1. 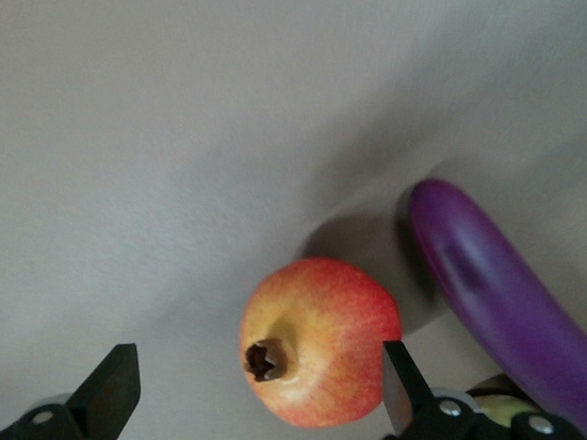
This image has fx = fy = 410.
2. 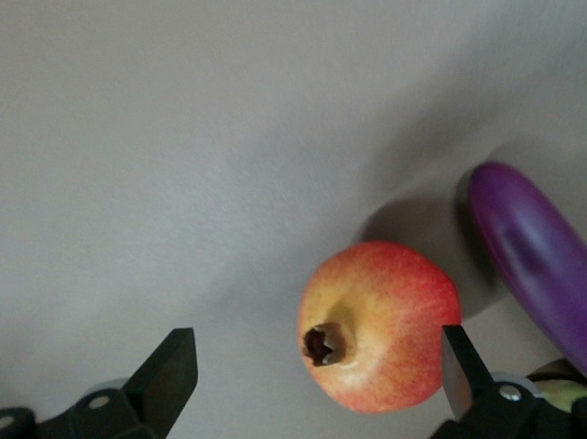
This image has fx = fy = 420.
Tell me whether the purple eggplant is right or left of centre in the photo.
right
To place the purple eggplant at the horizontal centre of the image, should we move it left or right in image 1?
left
